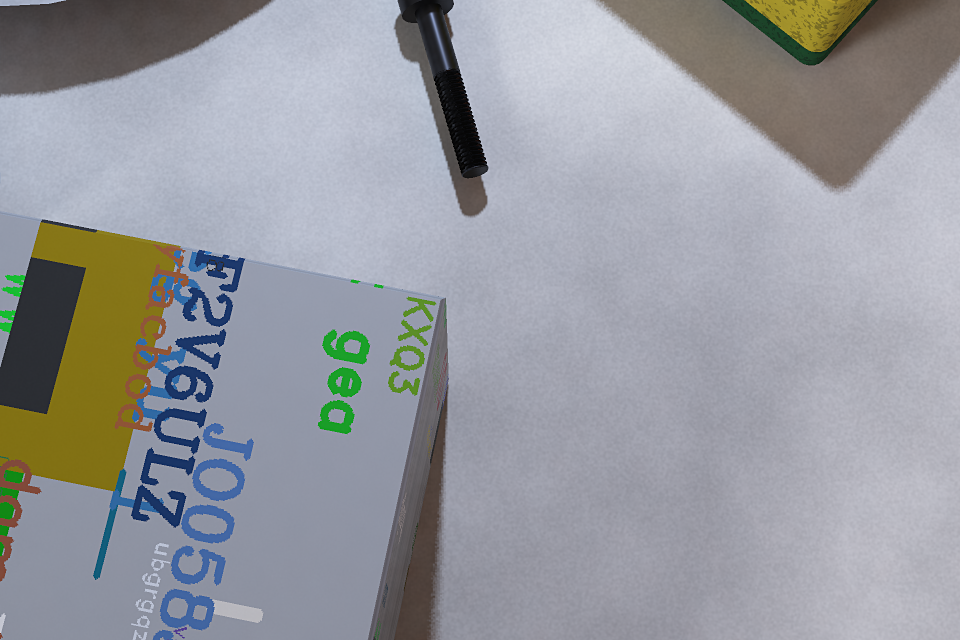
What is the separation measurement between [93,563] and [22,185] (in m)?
0.111

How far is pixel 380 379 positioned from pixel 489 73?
0.104 meters

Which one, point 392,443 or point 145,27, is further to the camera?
point 145,27

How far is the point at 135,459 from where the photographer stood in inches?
12.18

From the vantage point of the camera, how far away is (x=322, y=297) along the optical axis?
1.041 ft

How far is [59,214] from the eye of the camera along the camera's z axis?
0.385 m

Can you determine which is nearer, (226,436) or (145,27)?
(226,436)

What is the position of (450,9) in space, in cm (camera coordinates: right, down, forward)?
(-0.6, -6.6, 39.5)

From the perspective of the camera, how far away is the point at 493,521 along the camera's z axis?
36.9 centimetres

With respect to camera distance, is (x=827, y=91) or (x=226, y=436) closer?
(x=226, y=436)

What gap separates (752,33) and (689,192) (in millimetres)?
39

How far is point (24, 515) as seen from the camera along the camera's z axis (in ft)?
1.007

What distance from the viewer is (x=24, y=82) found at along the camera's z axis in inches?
15.48

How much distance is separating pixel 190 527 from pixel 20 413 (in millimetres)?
35

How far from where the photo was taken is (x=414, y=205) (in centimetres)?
38.7

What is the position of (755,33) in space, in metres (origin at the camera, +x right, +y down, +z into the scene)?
(0.059, -0.061, 0.398)

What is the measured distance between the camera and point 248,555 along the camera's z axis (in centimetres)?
30.5

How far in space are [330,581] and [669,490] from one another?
92mm

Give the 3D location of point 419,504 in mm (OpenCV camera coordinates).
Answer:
(-12, 36, 359)

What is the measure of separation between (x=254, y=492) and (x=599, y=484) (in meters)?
0.088

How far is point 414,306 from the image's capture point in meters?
0.317

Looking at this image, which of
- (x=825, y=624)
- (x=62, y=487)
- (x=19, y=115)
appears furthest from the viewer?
(x=19, y=115)

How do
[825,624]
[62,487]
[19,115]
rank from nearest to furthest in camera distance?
1. [62,487]
2. [825,624]
3. [19,115]
